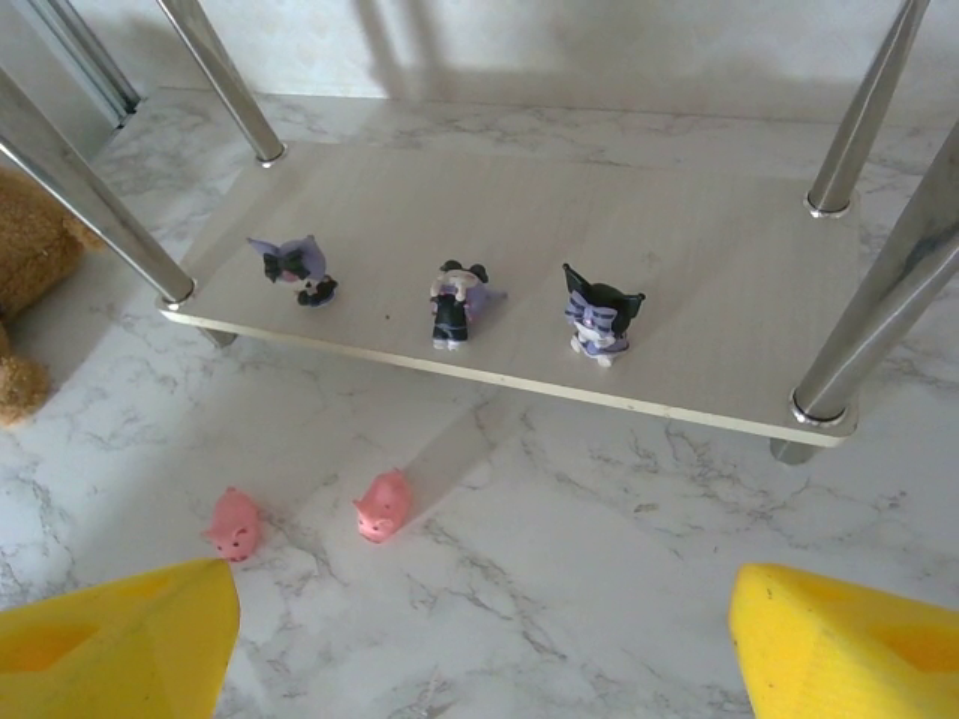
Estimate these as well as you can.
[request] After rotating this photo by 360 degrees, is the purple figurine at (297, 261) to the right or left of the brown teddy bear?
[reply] right
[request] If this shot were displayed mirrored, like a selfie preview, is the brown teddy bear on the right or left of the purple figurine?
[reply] right
